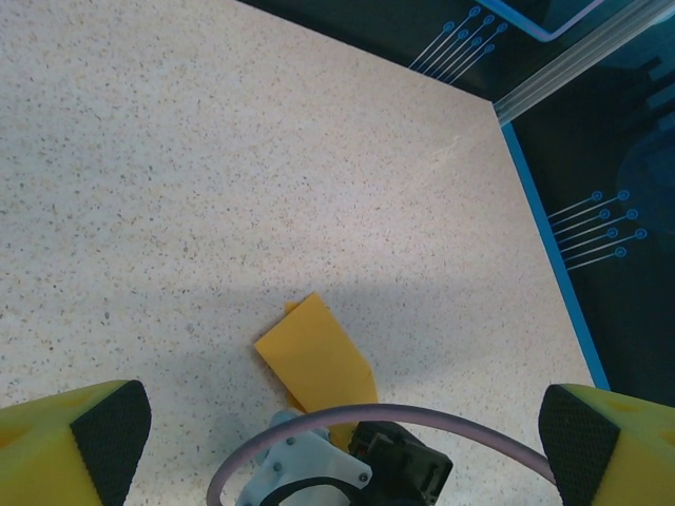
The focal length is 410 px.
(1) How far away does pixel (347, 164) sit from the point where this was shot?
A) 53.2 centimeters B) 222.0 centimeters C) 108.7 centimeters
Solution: A) 53.2 centimeters
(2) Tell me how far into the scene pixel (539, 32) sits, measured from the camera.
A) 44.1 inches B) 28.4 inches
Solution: B) 28.4 inches
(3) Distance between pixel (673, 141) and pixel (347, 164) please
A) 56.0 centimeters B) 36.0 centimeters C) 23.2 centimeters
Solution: A) 56.0 centimeters
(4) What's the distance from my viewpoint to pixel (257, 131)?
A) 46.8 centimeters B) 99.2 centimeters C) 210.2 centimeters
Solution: A) 46.8 centimeters
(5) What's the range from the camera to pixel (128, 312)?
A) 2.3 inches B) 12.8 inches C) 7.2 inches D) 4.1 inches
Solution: B) 12.8 inches
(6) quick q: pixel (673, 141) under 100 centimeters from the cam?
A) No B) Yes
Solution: B) Yes
